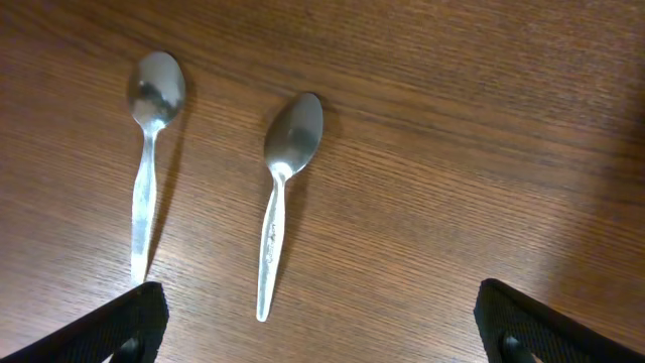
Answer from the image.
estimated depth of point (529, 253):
16.4 centimetres
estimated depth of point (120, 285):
20.3 centimetres
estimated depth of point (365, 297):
18.1 centimetres
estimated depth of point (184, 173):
18.5 centimetres
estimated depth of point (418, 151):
16.5 centimetres
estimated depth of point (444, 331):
17.7 centimetres
